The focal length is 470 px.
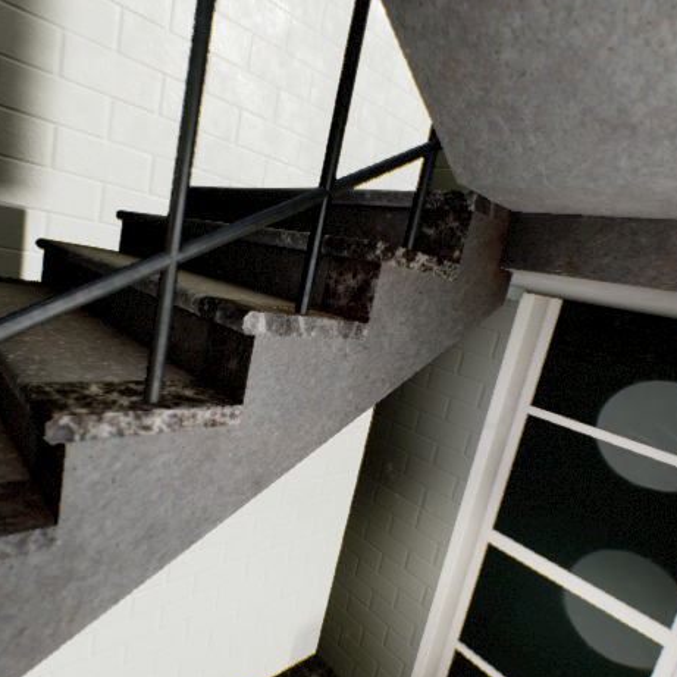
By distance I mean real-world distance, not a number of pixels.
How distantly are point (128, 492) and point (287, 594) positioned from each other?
3282 mm

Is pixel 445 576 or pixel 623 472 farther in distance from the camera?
pixel 445 576

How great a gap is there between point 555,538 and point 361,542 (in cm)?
144

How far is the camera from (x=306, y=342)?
0.93 meters

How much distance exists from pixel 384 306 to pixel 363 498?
298 cm

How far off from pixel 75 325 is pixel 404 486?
2.79 metres

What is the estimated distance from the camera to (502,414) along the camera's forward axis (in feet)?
9.95

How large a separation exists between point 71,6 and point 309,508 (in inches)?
123

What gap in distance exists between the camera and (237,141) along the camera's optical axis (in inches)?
92.7

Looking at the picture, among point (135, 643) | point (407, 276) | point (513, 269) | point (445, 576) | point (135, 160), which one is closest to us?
point (407, 276)

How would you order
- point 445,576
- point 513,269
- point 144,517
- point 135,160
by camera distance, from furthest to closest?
1. point 445,576
2. point 135,160
3. point 513,269
4. point 144,517

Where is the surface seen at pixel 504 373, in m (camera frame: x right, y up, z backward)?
(1.01, -0.23, -2.99)

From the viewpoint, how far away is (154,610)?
2.66m

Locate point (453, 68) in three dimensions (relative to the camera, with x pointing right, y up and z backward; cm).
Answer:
(20, 48, -90)

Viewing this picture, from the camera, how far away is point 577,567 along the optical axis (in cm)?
284

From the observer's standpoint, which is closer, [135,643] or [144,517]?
[144,517]

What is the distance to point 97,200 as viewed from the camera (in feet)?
6.40

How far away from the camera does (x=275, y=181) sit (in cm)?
257

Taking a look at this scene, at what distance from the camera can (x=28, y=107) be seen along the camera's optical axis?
171 cm

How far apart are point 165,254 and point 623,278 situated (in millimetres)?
1043

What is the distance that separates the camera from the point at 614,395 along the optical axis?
2779 millimetres

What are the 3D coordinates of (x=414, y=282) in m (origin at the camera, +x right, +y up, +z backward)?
(0.17, 0.13, -1.13)
